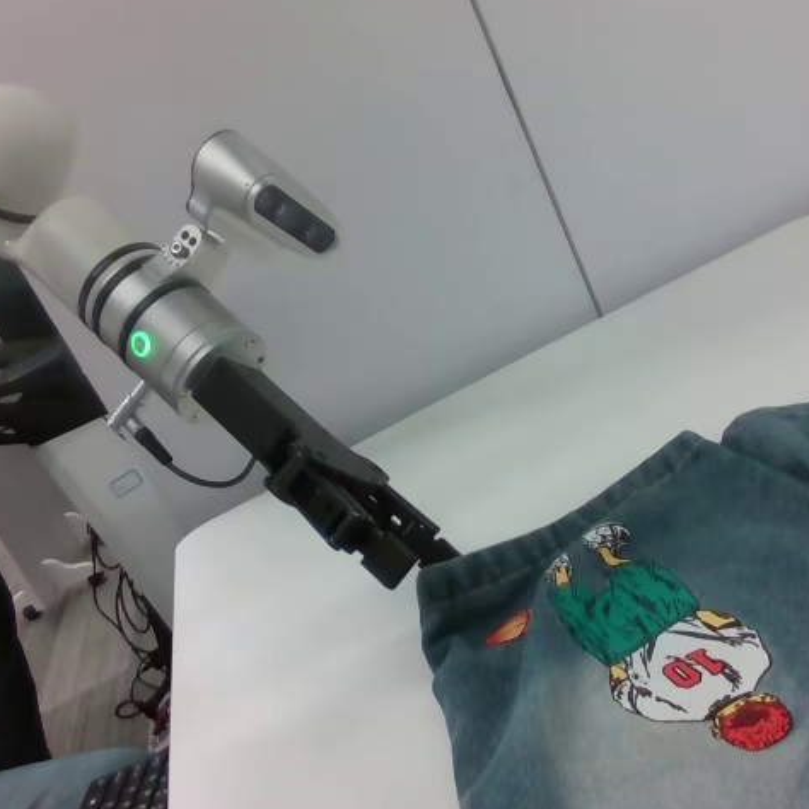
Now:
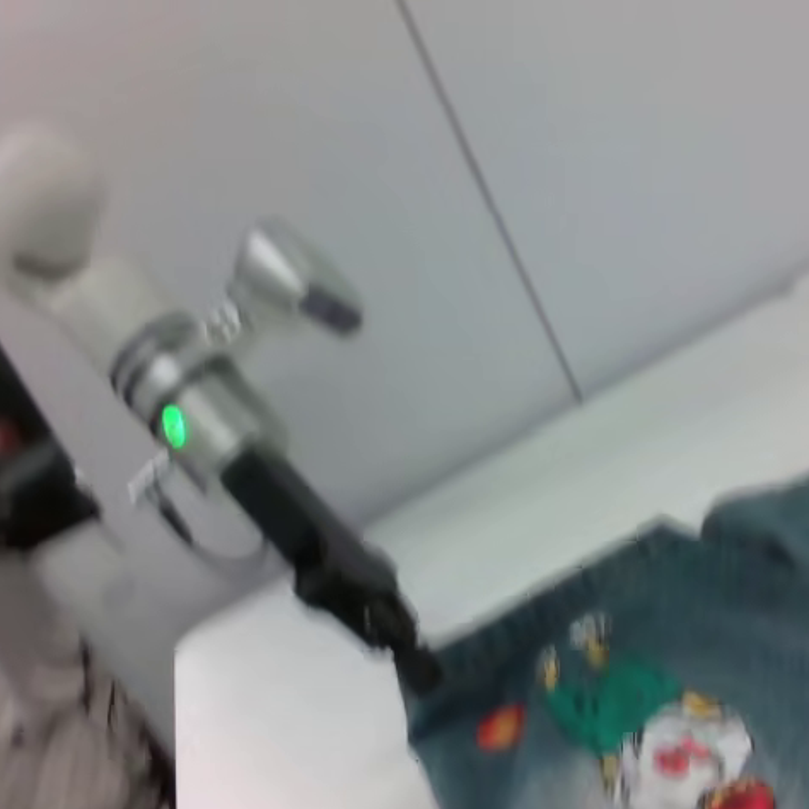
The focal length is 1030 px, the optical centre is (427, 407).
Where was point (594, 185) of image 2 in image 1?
[630, 85]
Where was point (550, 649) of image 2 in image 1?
[562, 558]
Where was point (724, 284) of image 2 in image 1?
[758, 196]
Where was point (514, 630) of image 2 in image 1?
[528, 537]
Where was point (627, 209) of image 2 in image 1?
[662, 112]
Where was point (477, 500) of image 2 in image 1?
[491, 409]
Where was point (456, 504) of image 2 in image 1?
[470, 411]
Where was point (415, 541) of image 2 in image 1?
[427, 447]
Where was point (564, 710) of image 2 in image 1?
[575, 619]
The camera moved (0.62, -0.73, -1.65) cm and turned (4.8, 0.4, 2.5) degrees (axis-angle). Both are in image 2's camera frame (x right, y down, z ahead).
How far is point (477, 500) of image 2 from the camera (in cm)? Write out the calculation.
Match in image 1: (491, 409)
Lens distortion: small
With the camera's turn undone = (491, 409) rotated by (-4.8, -0.4, -2.5) degrees = (486, 493)
Parallax in x = 486 - 477 = 9 px, too small to triangulate
Depth ≈ 80.5 cm
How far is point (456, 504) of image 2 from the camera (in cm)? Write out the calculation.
Match in image 1: (470, 411)
Lens distortion: small
With the camera's turn undone = (470, 411) rotated by (-4.8, -0.4, -2.5) degrees = (465, 496)
Parallax in x = 465 - 456 = 9 px, too small to triangulate
Depth ≈ 82.0 cm
